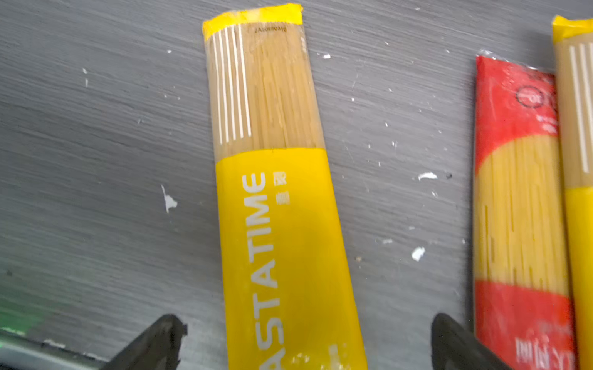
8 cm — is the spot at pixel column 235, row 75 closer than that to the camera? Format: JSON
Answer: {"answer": false}
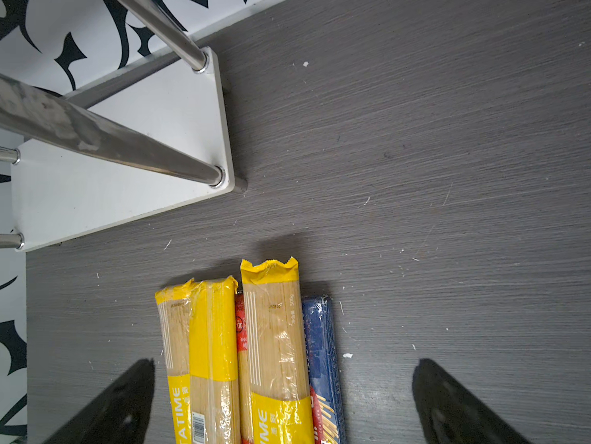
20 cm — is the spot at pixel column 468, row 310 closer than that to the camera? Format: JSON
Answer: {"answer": false}
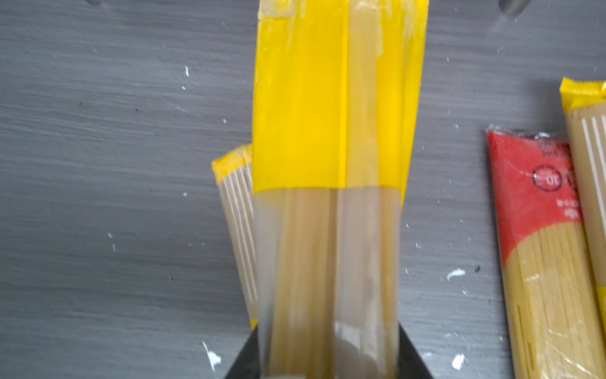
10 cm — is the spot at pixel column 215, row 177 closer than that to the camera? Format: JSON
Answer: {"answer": false}
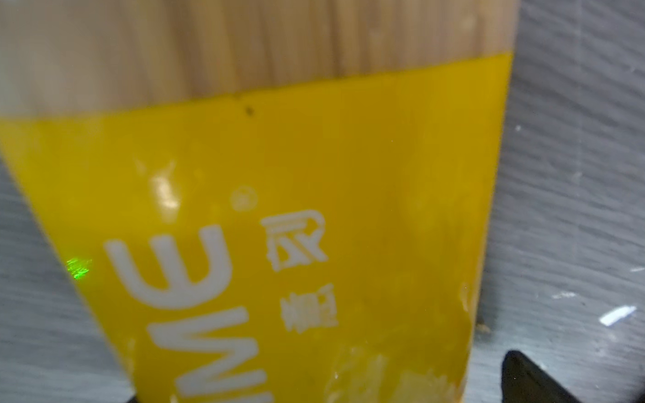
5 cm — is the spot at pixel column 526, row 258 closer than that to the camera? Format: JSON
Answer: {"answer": false}
